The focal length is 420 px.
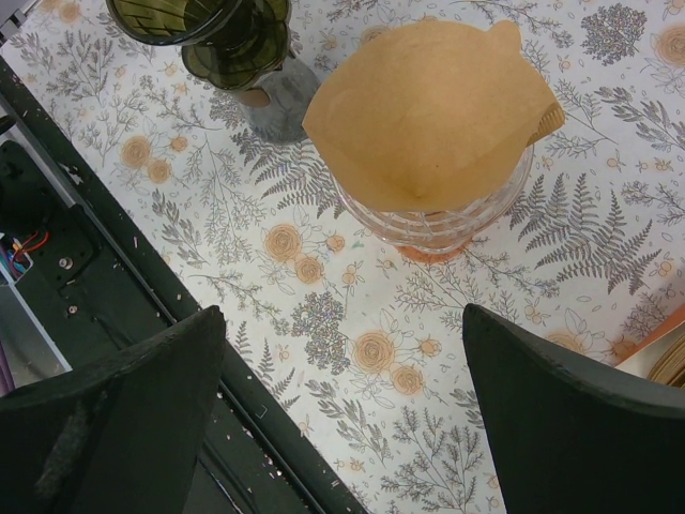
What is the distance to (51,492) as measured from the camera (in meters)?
0.07

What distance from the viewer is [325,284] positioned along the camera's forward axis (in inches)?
16.98

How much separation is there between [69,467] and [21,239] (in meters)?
0.55

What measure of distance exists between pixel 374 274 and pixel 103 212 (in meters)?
0.33

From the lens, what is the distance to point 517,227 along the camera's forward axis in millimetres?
402

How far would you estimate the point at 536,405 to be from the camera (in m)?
0.09

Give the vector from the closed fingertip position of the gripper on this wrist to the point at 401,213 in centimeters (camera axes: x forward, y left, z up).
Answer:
(4.1, -2.7, 4.1)

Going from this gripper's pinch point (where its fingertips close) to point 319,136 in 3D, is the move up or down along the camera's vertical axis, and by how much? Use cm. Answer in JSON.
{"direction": "up", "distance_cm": 8.0}

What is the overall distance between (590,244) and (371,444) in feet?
0.92

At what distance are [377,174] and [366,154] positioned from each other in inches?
0.45

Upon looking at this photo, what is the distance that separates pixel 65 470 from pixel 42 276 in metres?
0.53

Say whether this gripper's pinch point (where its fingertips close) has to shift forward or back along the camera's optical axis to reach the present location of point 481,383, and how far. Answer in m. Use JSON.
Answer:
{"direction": "back", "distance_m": 0.019}

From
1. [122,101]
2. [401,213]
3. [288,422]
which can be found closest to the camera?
[401,213]

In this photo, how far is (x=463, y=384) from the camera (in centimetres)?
39.6

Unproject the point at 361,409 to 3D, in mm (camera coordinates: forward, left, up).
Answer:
(412, -14, -146)

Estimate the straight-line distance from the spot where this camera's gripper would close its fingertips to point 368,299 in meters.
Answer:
0.27

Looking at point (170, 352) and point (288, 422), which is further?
point (288, 422)

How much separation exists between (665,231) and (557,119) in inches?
10.92

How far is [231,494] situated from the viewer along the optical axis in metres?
0.43

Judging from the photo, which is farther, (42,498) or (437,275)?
(437,275)

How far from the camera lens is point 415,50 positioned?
0.697ft

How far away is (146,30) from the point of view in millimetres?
262

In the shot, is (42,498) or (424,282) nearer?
(42,498)

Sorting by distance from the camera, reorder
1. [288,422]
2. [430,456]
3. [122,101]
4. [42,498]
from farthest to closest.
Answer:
[122,101] → [288,422] → [430,456] → [42,498]

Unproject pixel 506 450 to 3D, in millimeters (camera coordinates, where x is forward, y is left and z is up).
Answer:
(110, -42, -50)

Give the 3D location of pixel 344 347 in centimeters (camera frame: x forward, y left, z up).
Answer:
(42.1, 0.3, -8.6)

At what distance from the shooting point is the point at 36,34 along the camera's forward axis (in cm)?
53.7
